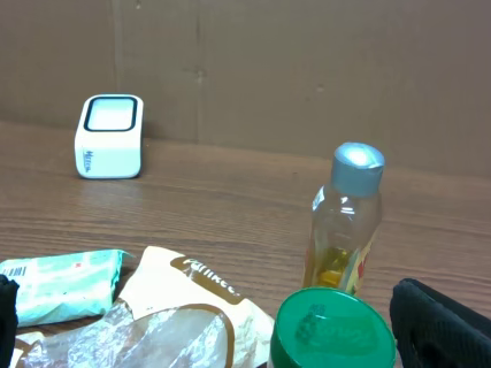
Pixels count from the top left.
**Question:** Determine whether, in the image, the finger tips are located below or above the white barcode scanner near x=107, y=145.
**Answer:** Below

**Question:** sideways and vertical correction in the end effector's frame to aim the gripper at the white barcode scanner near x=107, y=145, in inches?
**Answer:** Left 5.7 in; down 4.8 in

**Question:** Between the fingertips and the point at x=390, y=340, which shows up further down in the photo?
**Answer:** The point at x=390, y=340

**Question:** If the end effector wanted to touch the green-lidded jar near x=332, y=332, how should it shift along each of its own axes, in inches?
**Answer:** Right 2.6 in; down 4.0 in; forward 3.0 in

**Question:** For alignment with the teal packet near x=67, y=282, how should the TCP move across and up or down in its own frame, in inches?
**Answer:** Left 4.8 in; down 6.0 in

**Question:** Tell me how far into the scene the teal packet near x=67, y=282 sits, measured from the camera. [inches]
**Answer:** 12.3 in

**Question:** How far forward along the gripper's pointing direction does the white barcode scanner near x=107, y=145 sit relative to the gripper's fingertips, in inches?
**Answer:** 15.5 in

